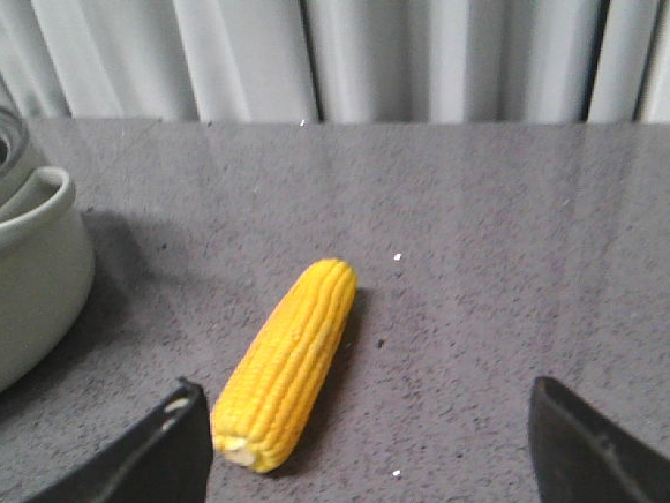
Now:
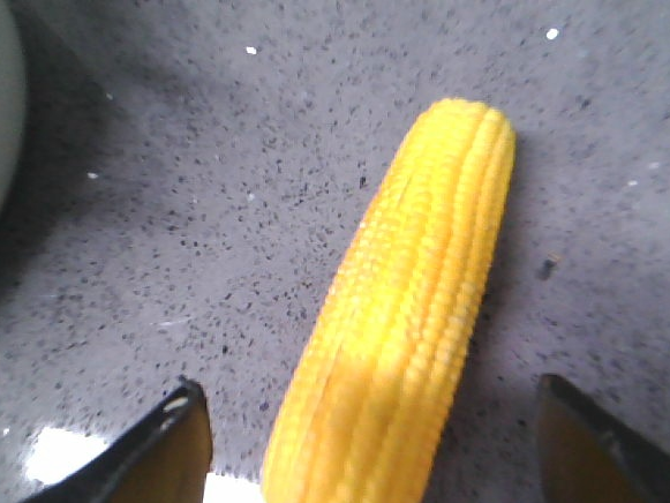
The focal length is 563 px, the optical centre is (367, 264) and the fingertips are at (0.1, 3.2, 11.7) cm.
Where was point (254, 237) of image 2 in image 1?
[215, 343]
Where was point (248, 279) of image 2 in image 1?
[209, 362]
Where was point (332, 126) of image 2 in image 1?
[265, 292]
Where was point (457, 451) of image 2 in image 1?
[329, 431]
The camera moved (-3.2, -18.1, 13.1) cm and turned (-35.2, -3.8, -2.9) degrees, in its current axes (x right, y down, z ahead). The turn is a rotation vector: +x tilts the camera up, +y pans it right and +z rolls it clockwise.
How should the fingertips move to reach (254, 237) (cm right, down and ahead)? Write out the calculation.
Same point in image 1: (215, 343)
Lens distortion: small
Corrected for the turn = (215, 343) rotated by (35.2, 3.8, 2.9) degrees = (246, -32)
Shift in y = -32 - 237 = -269 px
Pixels from centre = -32 - 264 = -296 px
Depth = (focal length * move down - pixels from centre * move ahead) / shift = (563 * (-18.1) - (-296) * 13.1) / (-269) = (-10190.3 - (-3877.6)) / (-269) = -6312.7 / (-269) = 23.5 cm
Right of the camera = (x - centre x) * depth / focal length = (254 - 367) * 23.5 / 563 = -4.7 cm
Down from the camera = (y - centre y) * depth / focal length = (237 - 264) * 23.5 / 563 = -1.1 cm
Offset = (right, down, depth) - fingertips = (-4.7, -1.1, 23.5) - (0.1, 3.2, 11.7) = (-4.8, -4.3, 11.8) cm
Between the fingers? no
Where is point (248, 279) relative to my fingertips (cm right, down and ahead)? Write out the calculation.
Same point in image 1: (209, 362)
Lens distortion: small
Corrected for the turn = (209, 362) rotated by (35.2, 3.8, 2.9) degrees = (241, -9)
Shift in y = -9 - 279 = -288 px
Pixels from centre = -9 - 264 = -273 px
Depth = (focal length * move down - pixels from centre * move ahead) / shift = (563 * (-18.1) - (-273) * 13.1) / (-288) = (-10190.3 - (-3576.3)) / (-288) = -6614 / (-288) = 23.0 cm
Right of the camera = (x - centre x) * depth / focal length = (248 - 367) * 23.0 / 563 = -4.9 cm
Down from the camera = (y - centre y) * depth / focal length = (279 - 264) * 23.0 / 563 = 0.6 cm
Offset = (right, down, depth) - fingertips = (-4.9, 0.6, 23.0) - (0.1, 3.2, 11.7) = (-5.0, -2.6, 11.3) cm
Between the fingers? no
